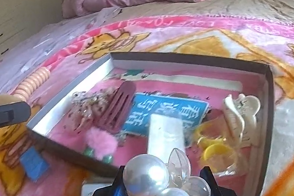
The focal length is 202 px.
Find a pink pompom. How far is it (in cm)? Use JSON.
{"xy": [100, 143], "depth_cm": 20.9}
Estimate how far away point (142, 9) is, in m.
1.023
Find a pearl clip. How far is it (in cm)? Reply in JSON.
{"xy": [147, 175], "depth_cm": 9.3}
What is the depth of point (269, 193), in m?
0.164
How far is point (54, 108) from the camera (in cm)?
29.0
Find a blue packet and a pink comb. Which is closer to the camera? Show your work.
Blue packet: pixel (34, 164), depth ≈ 20.8 cm
Pink comb: pixel (117, 103), depth ≈ 27.5 cm
Depths: 20.8 < 27.5
Answer: blue packet
